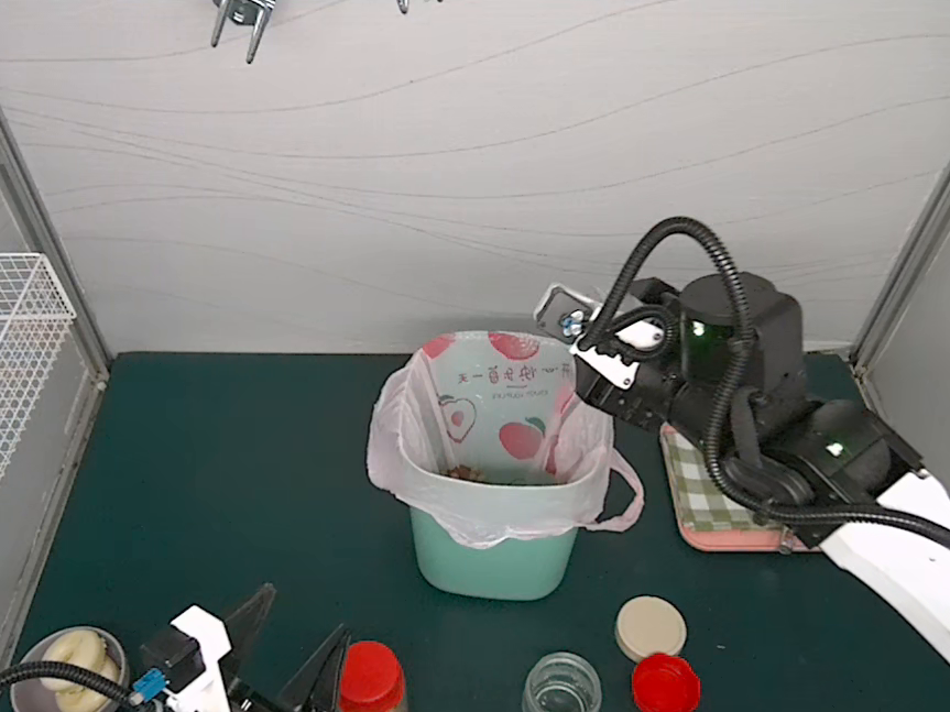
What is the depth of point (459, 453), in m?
0.97
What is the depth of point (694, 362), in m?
0.51
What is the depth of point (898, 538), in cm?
45.1
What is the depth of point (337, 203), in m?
1.08
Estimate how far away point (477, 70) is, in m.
0.93
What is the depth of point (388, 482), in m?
0.86
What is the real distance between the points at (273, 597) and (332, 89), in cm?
60.8
